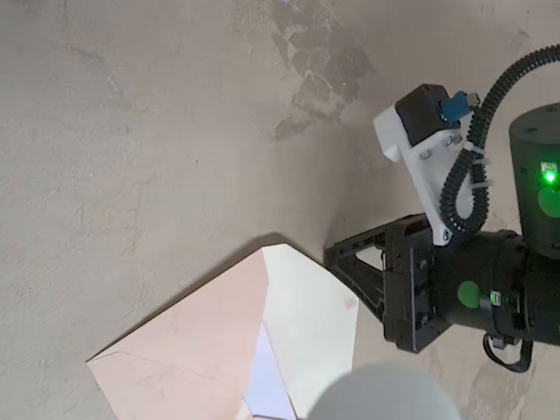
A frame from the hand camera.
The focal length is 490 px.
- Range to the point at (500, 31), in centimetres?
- Roughly 52.5 centimetres from the viewpoint.
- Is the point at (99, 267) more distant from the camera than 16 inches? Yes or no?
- no
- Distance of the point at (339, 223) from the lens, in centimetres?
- Somewhere near 38.5 centimetres.
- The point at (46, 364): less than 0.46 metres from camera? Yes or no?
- yes
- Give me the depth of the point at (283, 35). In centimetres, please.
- I'd say 35.3 centimetres.
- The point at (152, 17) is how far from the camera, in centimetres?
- Maybe 30.1 centimetres.
